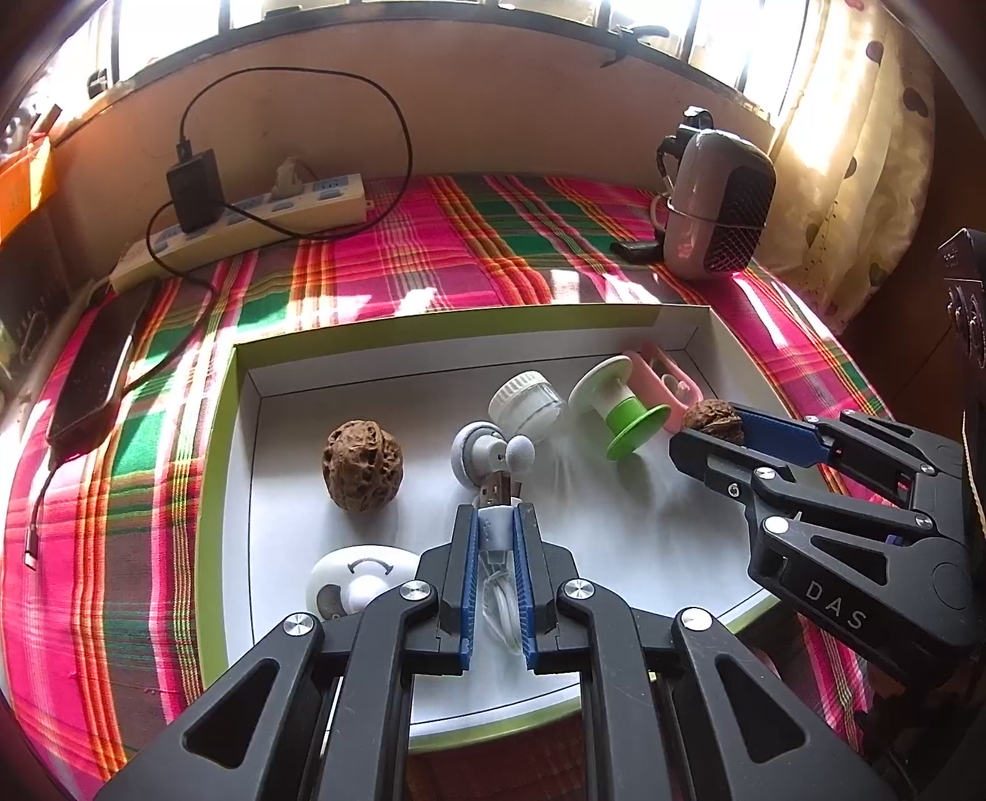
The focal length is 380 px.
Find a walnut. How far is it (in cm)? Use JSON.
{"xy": [361, 460], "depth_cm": 11.6}
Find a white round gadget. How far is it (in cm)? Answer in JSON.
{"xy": [347, 580], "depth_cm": 9.5}
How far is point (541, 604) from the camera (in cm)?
7.2
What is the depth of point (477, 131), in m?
0.336
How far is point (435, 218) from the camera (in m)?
0.287
